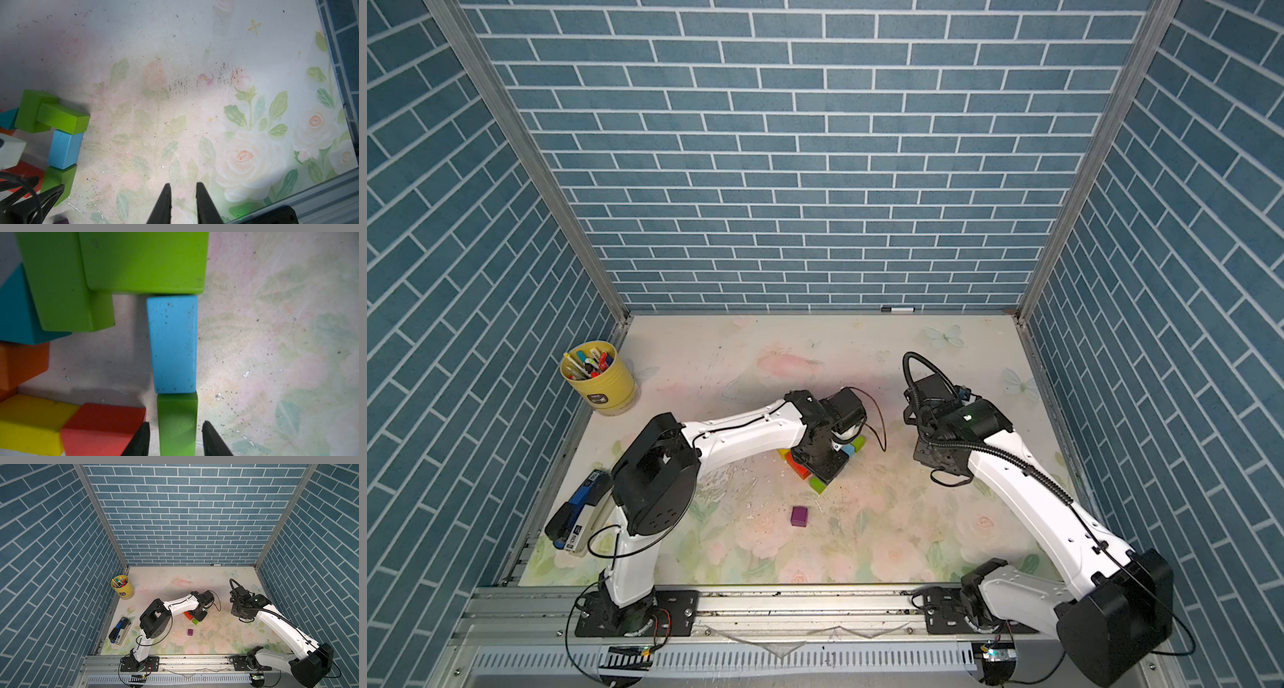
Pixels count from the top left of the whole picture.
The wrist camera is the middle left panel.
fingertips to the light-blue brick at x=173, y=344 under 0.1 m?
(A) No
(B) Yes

B

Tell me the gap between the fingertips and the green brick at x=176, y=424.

0.2 in.

